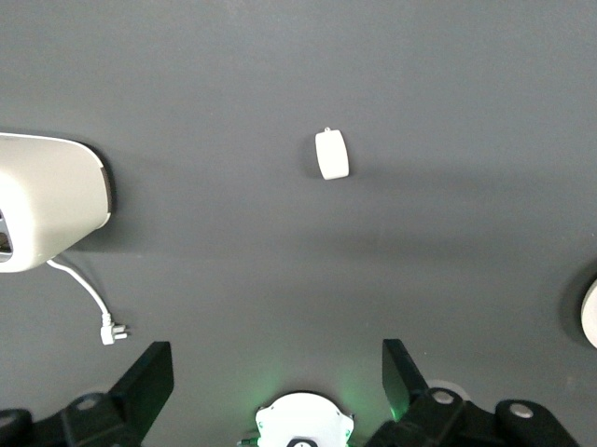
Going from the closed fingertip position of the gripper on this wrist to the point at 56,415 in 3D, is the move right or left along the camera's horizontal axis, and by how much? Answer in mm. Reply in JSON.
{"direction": "left", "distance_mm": 62}

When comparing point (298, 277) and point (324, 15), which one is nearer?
point (324, 15)

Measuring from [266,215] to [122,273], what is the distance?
0.270 metres

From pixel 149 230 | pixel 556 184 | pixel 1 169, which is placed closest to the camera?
pixel 1 169

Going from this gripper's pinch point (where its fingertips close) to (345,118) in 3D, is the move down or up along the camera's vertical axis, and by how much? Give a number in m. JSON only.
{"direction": "up", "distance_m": 0.206}

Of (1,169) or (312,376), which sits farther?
(312,376)

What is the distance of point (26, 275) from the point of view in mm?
614

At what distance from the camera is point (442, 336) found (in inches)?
23.75

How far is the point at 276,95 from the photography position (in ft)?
1.544

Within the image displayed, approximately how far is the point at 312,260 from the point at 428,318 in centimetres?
21.5

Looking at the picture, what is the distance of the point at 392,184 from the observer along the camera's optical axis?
1.663ft

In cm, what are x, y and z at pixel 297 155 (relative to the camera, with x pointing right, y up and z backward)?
(-0.6, 9.9, -50.0)

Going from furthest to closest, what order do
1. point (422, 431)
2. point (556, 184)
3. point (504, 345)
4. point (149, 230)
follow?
point (504, 345) → point (149, 230) → point (556, 184) → point (422, 431)

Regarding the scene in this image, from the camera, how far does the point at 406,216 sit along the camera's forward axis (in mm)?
524

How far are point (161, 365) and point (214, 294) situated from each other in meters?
0.474

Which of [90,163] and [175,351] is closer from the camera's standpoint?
[90,163]

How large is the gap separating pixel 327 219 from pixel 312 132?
12.8 centimetres

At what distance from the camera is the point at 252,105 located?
0.478 meters

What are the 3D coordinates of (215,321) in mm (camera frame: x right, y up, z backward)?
(-148, -163, -625)

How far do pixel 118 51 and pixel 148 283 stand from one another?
1.153ft

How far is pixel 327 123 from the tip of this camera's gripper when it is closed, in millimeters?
377

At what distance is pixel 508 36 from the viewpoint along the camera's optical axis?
1.394 feet

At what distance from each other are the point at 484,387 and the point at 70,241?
70.5 cm

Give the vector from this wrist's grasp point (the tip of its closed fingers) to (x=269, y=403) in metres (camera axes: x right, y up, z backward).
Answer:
(-0.052, -0.280, -0.533)

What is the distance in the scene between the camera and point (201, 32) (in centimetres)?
44.7

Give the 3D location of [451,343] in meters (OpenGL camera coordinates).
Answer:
(0.254, -0.196, -0.607)

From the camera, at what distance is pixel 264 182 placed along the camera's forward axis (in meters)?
0.519
